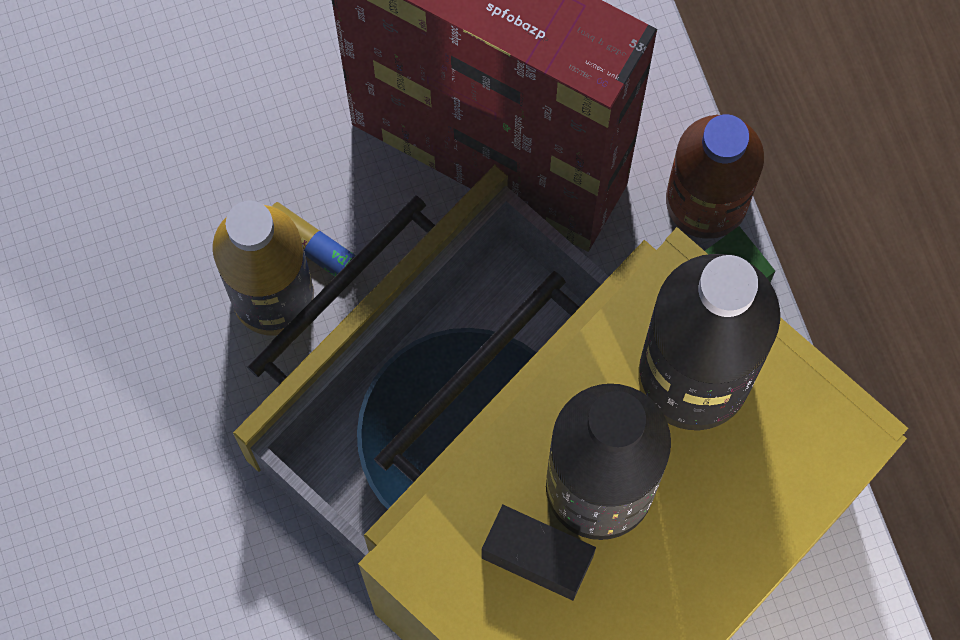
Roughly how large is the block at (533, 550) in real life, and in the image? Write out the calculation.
Physical span ~ 6.0 cm
Endpoints: (490, 530), (584, 574)
Span in the image = sqrt((584 - 490)**2 + (574 - 530)**2) = 104 px
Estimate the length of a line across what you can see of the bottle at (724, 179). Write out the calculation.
Physical span ~ 5.8 cm
Endpoints: (673, 162), (754, 189)
Span in the image = sqrt((754 - 673)**2 + (189 - 162)**2) = 85 px
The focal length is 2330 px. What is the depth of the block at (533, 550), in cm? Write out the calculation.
Distance = focal length * physical span / span in the image = 2330 * 6.0 / 104 = 134.4 cm
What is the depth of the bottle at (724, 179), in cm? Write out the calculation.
Distance = focal length * physical span / span in the image = 2330 * 5.8 / 85 = 159.0 cm
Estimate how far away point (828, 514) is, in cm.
138.9
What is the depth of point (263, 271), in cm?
152.0
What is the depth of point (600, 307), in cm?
143.5
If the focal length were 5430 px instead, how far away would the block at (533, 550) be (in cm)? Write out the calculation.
Distance = focal length * physical span / span in the image = 5430 * 6.0 / 104 = 313.3 cm
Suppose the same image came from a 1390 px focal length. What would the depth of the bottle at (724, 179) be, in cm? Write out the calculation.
Distance = focal length * physical span / span in the image = 1390 * 5.8 / 85 = 94.8 cm
